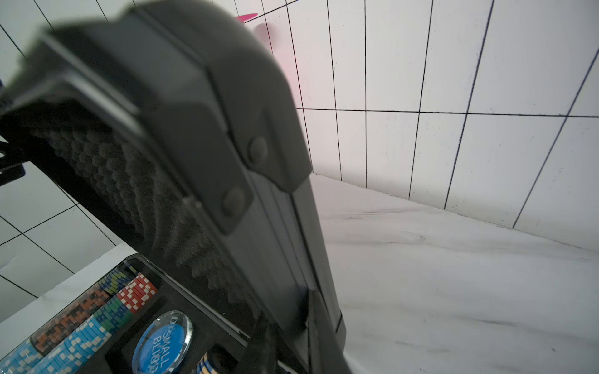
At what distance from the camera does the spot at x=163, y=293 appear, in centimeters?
Roughly 25 cm from the viewpoint.
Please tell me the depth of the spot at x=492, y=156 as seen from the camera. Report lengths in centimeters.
27 cm or so.
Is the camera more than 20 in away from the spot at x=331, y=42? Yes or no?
no
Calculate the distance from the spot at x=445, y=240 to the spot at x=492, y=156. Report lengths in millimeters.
roughly 115 mm
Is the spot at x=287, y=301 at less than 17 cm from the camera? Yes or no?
yes
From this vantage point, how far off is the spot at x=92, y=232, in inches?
That's 17 in.
